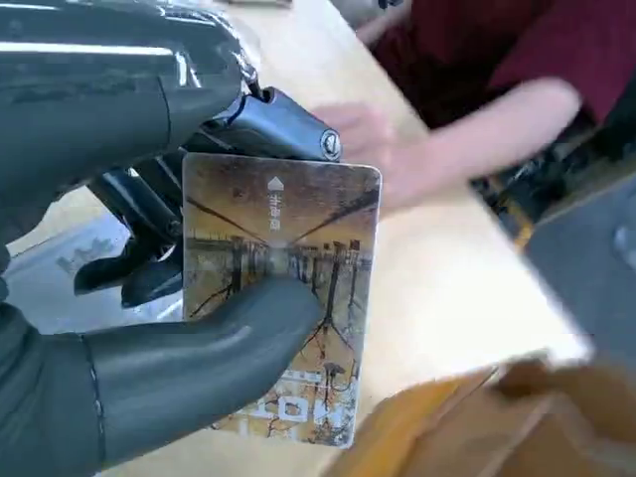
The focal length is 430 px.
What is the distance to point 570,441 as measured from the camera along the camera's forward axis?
0.16 meters

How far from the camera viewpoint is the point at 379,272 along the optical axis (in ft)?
1.04

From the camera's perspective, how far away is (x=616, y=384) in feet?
0.54

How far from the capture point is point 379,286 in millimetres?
310

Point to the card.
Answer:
(279, 214)

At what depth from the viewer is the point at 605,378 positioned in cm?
16.7
